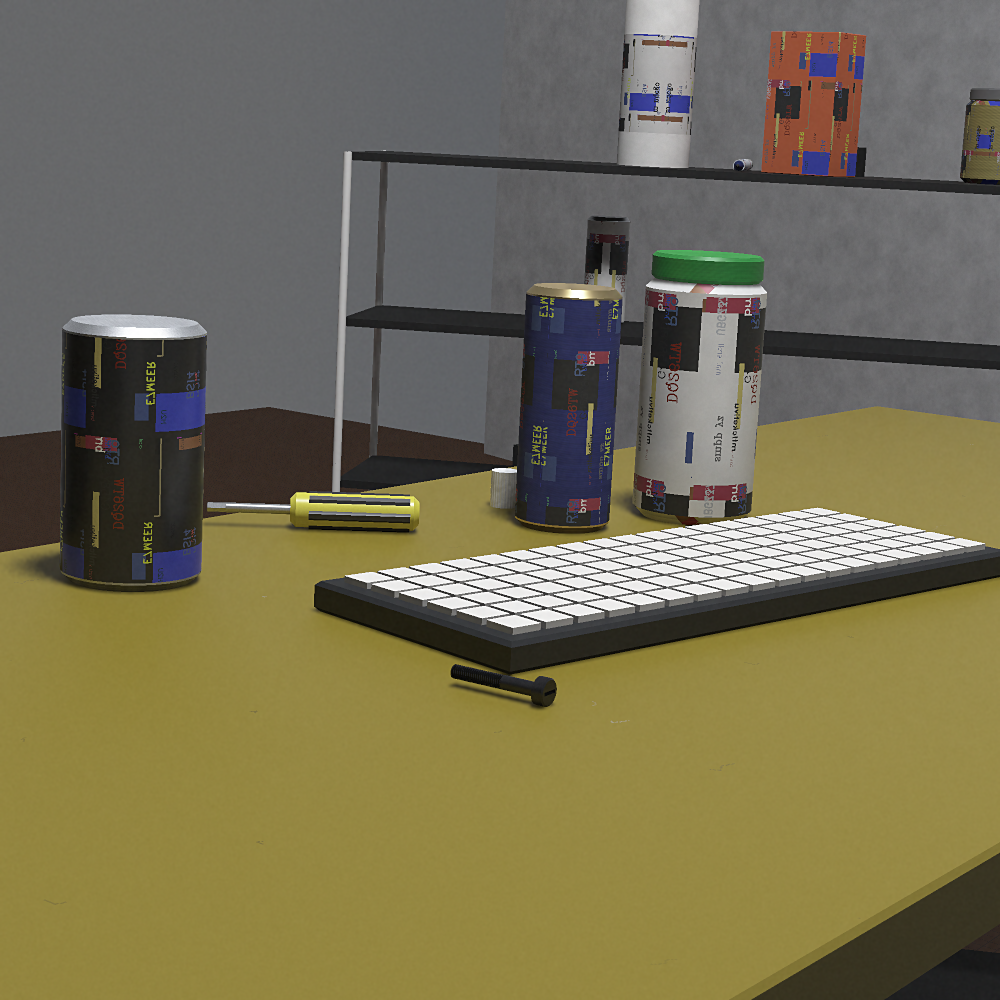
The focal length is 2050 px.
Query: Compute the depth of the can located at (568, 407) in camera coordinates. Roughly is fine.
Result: Around 1110 millimeters.
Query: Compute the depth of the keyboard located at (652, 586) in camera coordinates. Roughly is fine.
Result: Around 930 millimeters.
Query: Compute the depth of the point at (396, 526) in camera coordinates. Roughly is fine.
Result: Around 1102 millimeters.
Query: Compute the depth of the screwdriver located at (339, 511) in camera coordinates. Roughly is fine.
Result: Around 1096 millimeters.
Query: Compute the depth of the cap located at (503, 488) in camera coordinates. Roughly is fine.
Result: Around 1189 millimeters.
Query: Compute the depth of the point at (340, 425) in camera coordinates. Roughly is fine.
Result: Around 2506 millimeters.
